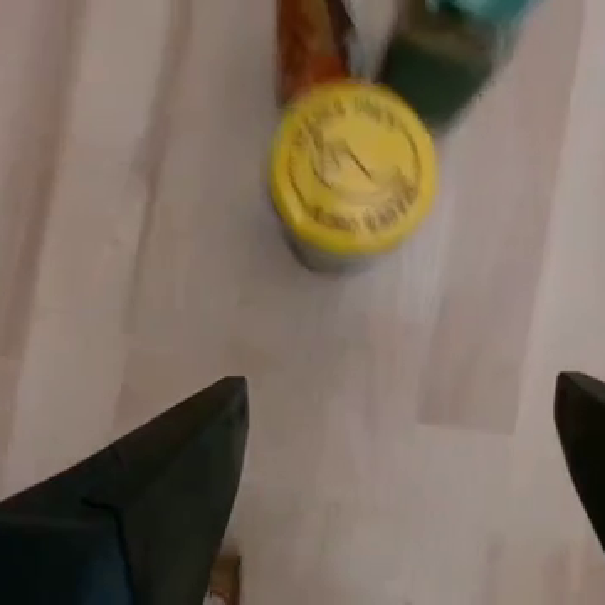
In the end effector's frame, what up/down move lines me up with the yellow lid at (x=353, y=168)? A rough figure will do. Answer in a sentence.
For the arm to point straight at the yellow lid at (x=353, y=168), its up/down shift in the gripper frame is 4 centimeters up.
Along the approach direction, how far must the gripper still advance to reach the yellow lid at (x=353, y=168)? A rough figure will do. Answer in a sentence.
Ignoring sideways offset, the yellow lid at (x=353, y=168) is ahead of the fingertips along the approach axis by 6 centimeters.
